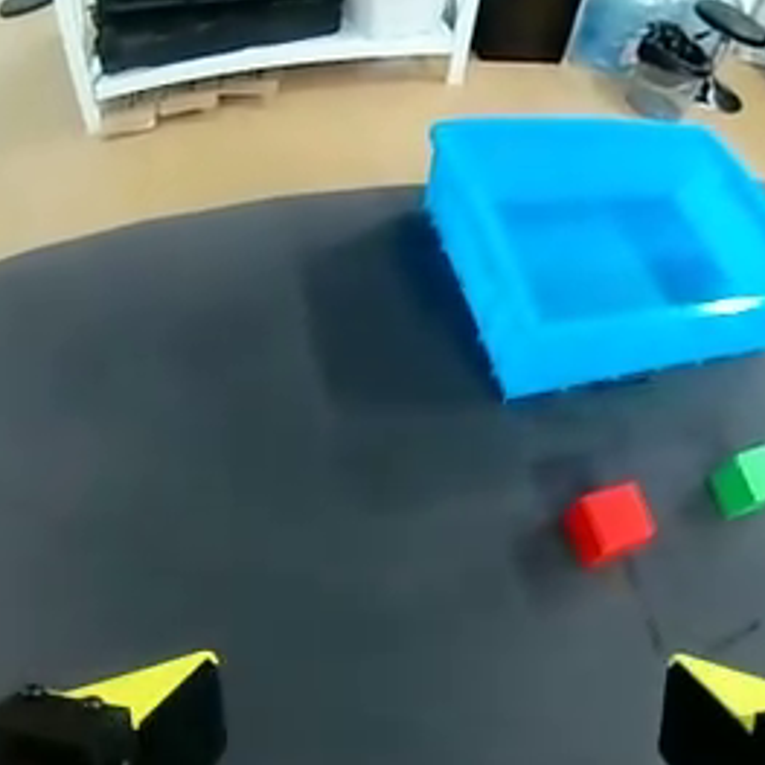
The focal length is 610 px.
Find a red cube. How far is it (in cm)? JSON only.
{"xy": [609, 522], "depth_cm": 28.3}
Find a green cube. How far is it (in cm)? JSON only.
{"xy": [751, 478], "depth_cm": 30.7}
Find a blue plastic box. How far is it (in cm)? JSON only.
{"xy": [618, 251], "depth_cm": 40.2}
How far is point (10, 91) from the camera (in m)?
1.453
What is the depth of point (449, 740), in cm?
25.1
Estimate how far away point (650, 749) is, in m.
0.263
